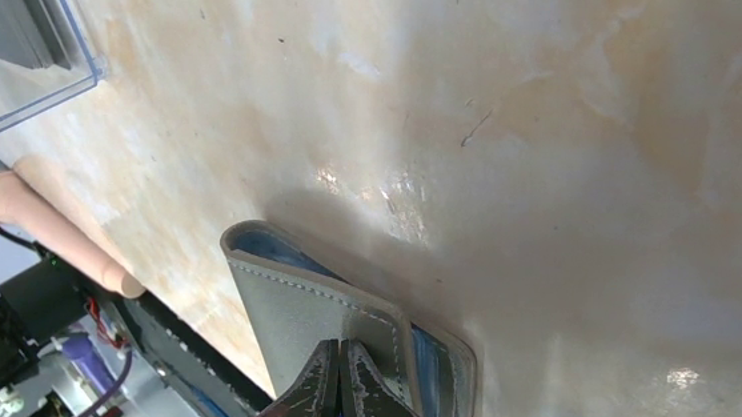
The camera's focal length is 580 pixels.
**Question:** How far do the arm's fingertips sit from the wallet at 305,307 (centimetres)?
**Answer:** Approx. 1.5 cm.

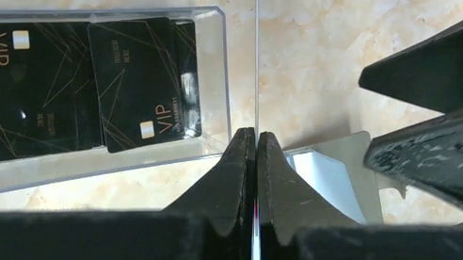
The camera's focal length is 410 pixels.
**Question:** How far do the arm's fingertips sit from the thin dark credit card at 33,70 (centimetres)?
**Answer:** Approx. 17.8 cm.

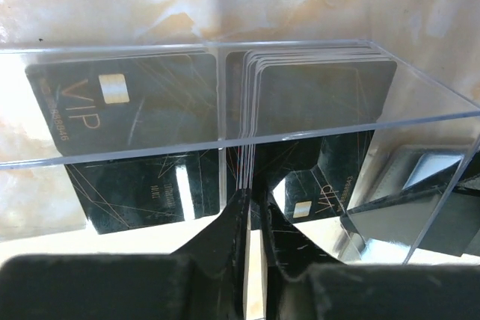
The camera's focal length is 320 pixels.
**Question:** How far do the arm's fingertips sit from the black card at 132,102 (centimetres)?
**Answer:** Approx. 6.7 cm.

